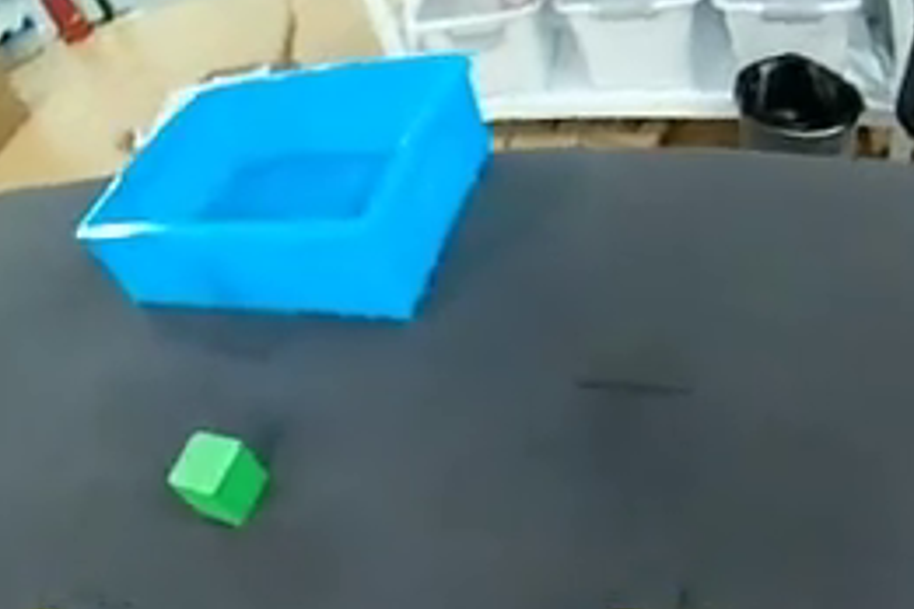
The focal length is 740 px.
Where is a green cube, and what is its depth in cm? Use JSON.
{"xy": [218, 477], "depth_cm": 32.7}
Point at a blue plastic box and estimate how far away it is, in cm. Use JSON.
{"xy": [295, 190], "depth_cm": 50.9}
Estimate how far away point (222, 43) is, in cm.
267.1
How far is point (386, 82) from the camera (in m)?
0.459
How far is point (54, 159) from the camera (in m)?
2.557
